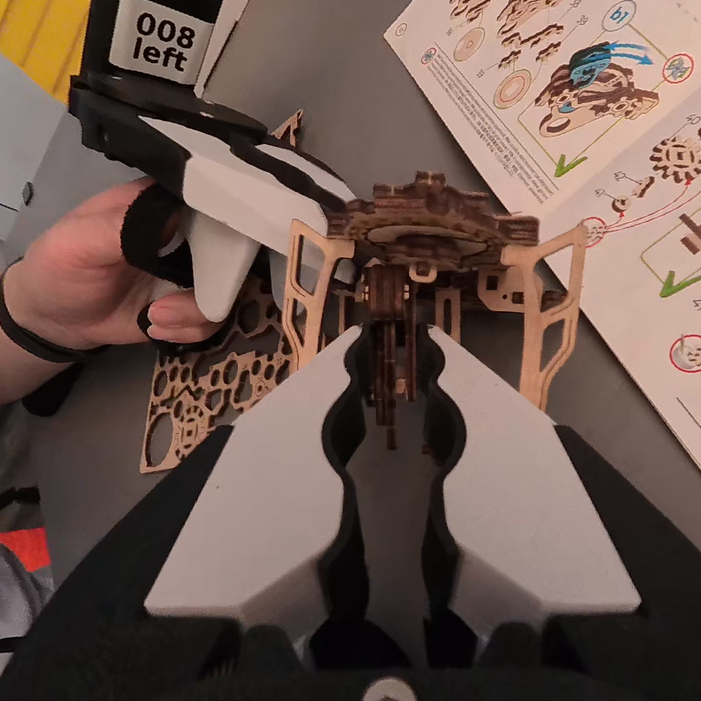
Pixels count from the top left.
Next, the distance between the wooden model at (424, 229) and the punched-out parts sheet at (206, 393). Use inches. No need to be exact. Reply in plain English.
From the wooden model at (424, 229) to the punched-out parts sheet at (206, 393) it is 7 inches.
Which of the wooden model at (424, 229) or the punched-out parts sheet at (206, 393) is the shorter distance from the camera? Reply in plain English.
In the depth comparison of the wooden model at (424, 229) and the punched-out parts sheet at (206, 393), the closer one is the wooden model.
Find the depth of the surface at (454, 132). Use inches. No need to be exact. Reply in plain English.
Seen from the camera, the surface at (454, 132) lies at a depth of 8 inches.
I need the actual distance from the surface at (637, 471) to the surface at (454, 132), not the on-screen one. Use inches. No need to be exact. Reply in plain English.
The segment joining the surface at (637, 471) and the surface at (454, 132) has a length of 6 inches.
